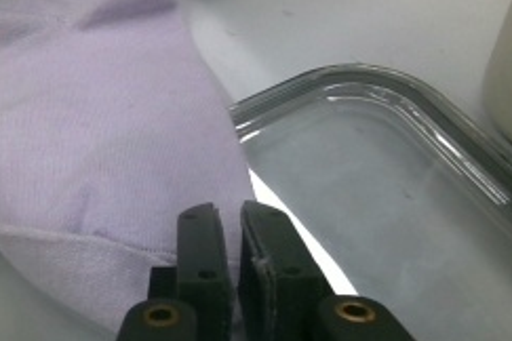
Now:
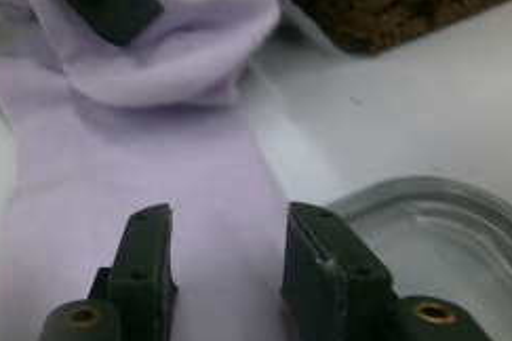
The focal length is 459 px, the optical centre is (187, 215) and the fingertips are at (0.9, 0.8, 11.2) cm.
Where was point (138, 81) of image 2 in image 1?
[80, 2]
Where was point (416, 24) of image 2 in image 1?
out of view
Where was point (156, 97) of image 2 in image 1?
[101, 17]
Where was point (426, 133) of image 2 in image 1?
[350, 31]
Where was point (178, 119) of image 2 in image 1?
[126, 38]
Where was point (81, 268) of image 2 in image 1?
[42, 167]
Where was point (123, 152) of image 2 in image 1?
[75, 71]
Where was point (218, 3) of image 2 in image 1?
out of view
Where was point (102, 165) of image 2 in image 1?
[57, 84]
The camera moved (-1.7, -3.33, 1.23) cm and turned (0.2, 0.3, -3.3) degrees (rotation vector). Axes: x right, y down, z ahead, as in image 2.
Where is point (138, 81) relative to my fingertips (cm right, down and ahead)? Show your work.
In image 1: (80, 2)
Lens distortion: small
Without the rotation = (80, 2) rotated by (-0.2, -0.3, 3.3) degrees = (90, -2)
Shift in y = -2 - 81 = -83 px
Pixels from centre = -2 - 215 = -217 px
Depth = (focal length · move down - pixels from centre · move ahead) / shift = (459 · (-3.33) - (-217) · 1.23) / (-83) = (-1528.47 - (-266.91)) / (-83) = -1261.56 / (-83) = 15.2 cm
Right of the camera = (x - centre x) · depth / focal length = (138 - 187) · 15.2 / 459 = -1.6 cm
Down from the camera = (y - centre y) · depth / focal length = (81 - 215) · 15.2 / 459 = -4.4 cm
From the fingertips = (right, down, depth) - fingertips = (-1.6, -4.4, 15.2) - (0.9, 0.8, 11.2) = (-2.5, -5.2, 4.0) cm
Is that point where the fingertips would close? no
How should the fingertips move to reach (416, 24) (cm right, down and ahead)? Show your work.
In image 1: out of view, so can't triangulate
Estimated depth ≈ 16.0 cm
Right of the camera = (x - centre x) · depth / focal length = (416 - 187) · 16.0 / 459 = 8.0 cm
Down from the camera = (y - centre y) · depth / focal length = (24 - 215) · 16.0 / 459 = -6.7 cm
From the fingertips = (right, down, depth) - fingertips = (8.0, -6.7, 16.0) - (0.9, 0.8, 11.2) = (7.1, -7.5, 4.8) cm
Is that point where the fingertips would close? no
